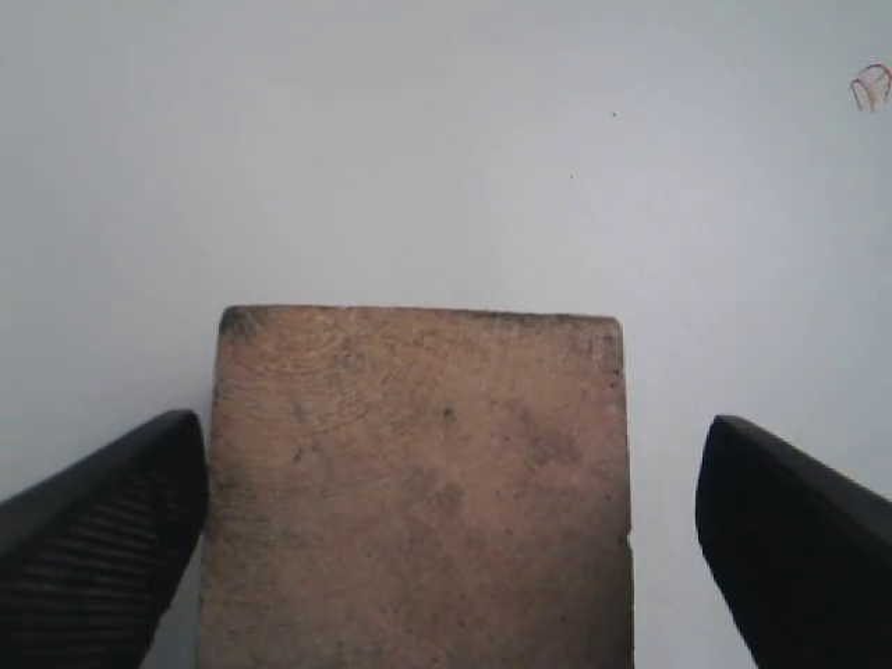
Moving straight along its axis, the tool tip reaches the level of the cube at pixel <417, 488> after 6 millimeters.
